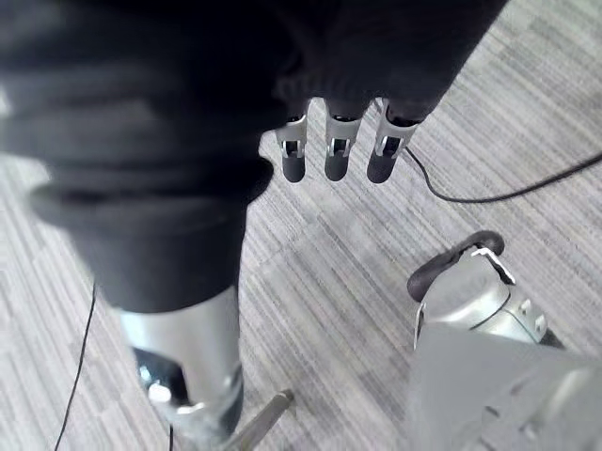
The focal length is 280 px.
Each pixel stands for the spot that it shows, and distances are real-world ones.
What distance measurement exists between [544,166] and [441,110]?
205 millimetres

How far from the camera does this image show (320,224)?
613 mm

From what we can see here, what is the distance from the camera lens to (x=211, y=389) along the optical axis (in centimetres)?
14.6

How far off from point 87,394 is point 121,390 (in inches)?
5.30

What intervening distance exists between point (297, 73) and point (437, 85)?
0.039 m

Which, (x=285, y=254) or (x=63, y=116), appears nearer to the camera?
(x=63, y=116)

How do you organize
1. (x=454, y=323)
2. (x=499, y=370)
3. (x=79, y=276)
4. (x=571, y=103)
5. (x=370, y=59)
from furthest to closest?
(x=79, y=276), (x=571, y=103), (x=454, y=323), (x=499, y=370), (x=370, y=59)

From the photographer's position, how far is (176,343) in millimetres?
127

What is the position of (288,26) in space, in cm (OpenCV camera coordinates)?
(-0.1, -4.4, 6.0)

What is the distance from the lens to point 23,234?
879mm

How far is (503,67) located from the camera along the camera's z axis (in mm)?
524

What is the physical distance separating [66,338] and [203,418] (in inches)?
35.81

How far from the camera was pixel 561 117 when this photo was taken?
492 mm

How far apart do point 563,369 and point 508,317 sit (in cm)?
9.7

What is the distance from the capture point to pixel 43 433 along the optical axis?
83.3 cm

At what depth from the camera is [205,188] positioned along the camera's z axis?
0.088 m

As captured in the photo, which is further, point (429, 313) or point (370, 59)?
point (429, 313)

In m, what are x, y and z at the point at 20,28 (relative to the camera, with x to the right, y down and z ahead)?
(-0.057, -0.043, 0.057)

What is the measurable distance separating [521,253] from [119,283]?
617mm

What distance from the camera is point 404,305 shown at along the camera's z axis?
0.559 m

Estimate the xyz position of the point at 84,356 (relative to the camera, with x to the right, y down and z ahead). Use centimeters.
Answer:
(-58.8, 33.8, 79.4)

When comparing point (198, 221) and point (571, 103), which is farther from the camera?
point (571, 103)

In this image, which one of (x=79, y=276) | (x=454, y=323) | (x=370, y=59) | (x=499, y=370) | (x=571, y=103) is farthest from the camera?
(x=79, y=276)
